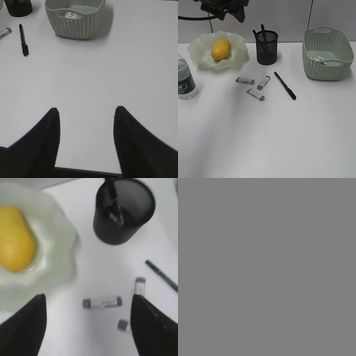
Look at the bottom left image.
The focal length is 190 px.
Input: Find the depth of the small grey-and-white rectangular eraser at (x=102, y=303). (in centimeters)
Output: 31.8 cm
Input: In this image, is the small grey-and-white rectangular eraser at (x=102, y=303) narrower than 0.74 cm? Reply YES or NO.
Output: NO
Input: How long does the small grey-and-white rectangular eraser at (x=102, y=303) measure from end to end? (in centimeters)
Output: 6.7 cm
